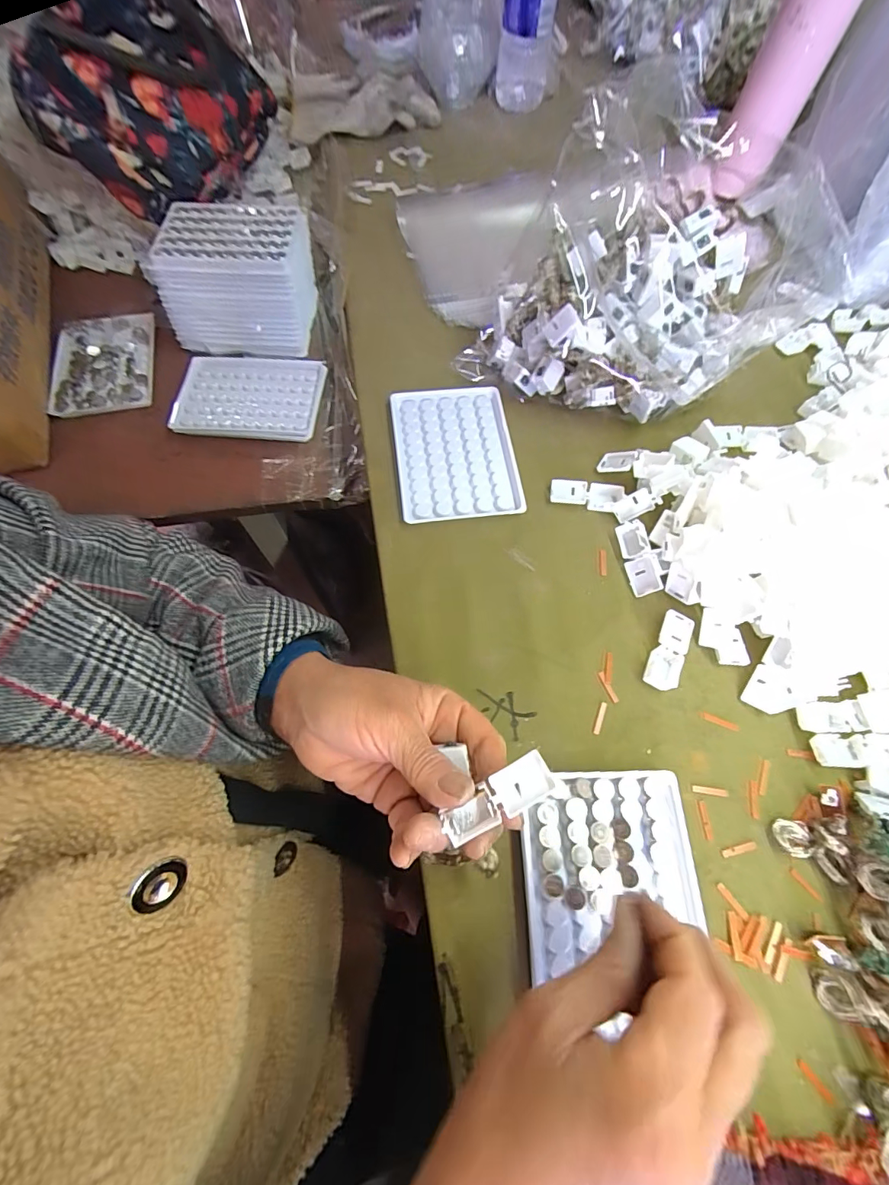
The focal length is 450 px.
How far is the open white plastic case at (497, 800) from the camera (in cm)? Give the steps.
Edges: (443, 833), (549, 769)
Actual span ≈ 5.8 cm
Span in pixels = √((549 - 443)² + (833 - 769)²) = 124 px
Distance = focal length × actual span / span in pixels = 450 × 5.8 / 124 = 21.0 cm
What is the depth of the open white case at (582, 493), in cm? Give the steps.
Edges: (549, 488), (624, 498)
Actual span ≈ 5.8 cm
Span in pixels = √((624 - 549)² + (498 - 488)²) = 76 px
Distance = focal length × actual span / span in pixels = 450 × 5.8 / 76 = 34.3 cm
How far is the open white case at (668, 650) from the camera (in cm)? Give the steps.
Edges: (679, 613), (657, 690)
Actual span ≈ 5.5 cm
Span in pixels = √((679 - 657)² + (690 - 613)²) = 80 px
Distance = focal length × actual span / span in pixels = 450 × 5.5 / 80 = 30.9 cm
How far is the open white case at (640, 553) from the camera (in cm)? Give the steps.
Edges: (626, 521), (650, 594)
Actual span ≈ 5.7 cm
Span in pixels = √((650 - 626)² + (594 - 521)²) = 77 px
Distance = focal length × actual span / span in pixels = 450 × 5.7 / 77 = 33.3 cm
